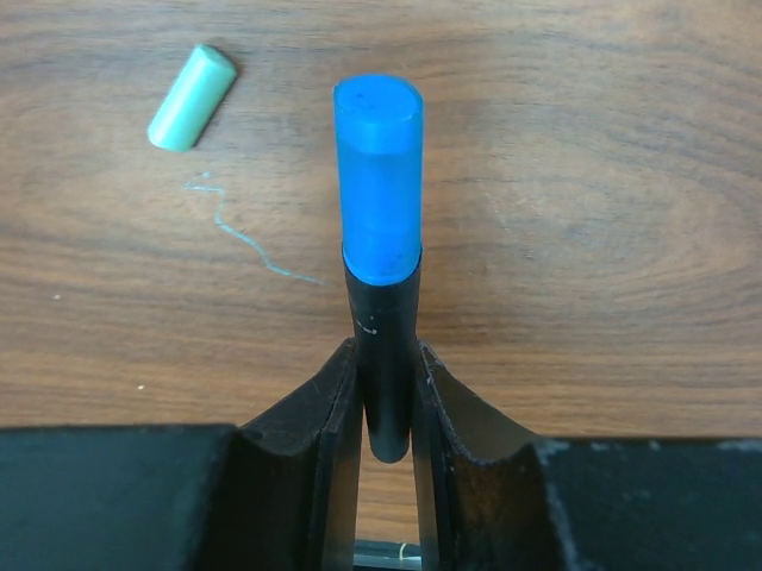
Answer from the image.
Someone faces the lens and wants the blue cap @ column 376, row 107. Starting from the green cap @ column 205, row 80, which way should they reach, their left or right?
left

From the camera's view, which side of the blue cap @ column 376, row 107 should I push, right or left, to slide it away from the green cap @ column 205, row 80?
left

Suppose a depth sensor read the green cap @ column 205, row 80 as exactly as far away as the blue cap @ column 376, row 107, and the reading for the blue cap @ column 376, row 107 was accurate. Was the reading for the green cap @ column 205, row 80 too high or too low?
too low

